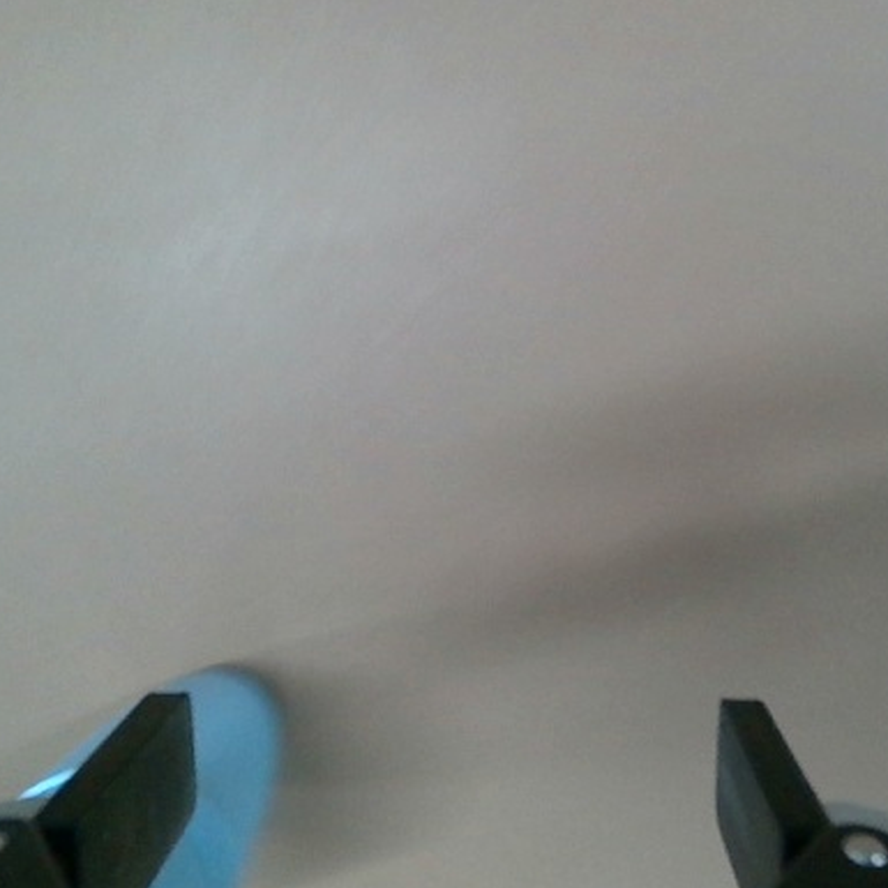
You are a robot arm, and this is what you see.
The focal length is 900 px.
1. How far off is the blue cup at column 222, row 789 from whoever took this picture?
1. 66.5 centimetres
2. 32.1 centimetres
2
2. Before grasping the blue cup at column 222, row 789, what lateral and vertical alignment move is needed?
1. left 9.7 centimetres / up 10.1 centimetres
2. right 9.7 centimetres / down 10.1 centimetres
3. left 9.7 centimetres / down 10.1 centimetres
4. right 9.7 centimetres / up 10.1 centimetres
3
